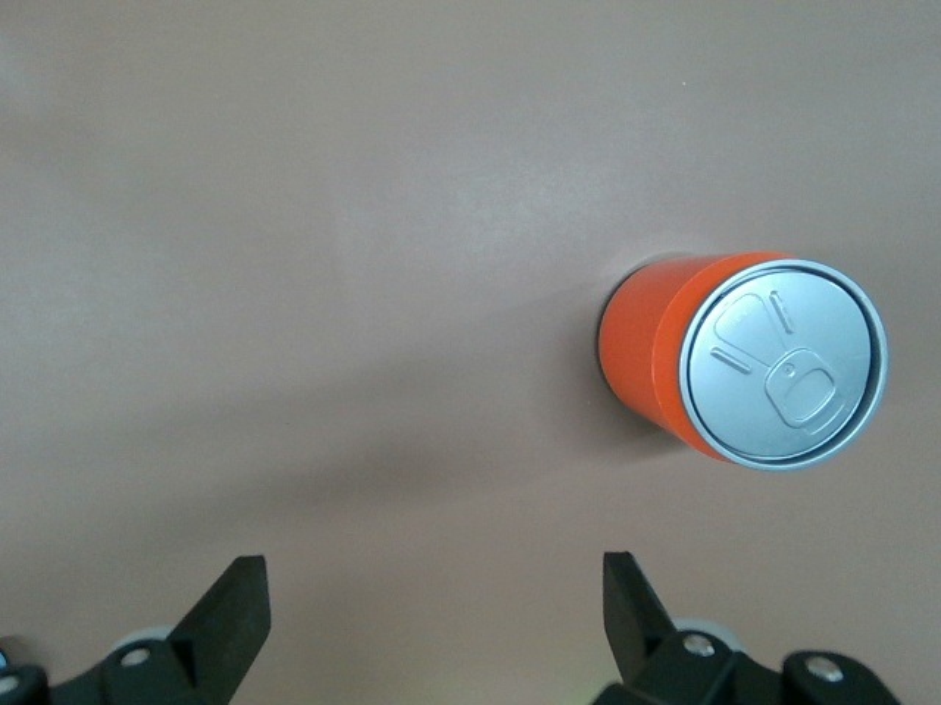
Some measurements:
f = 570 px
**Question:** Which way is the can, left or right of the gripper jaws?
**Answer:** right

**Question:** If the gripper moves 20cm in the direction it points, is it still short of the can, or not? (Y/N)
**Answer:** Y

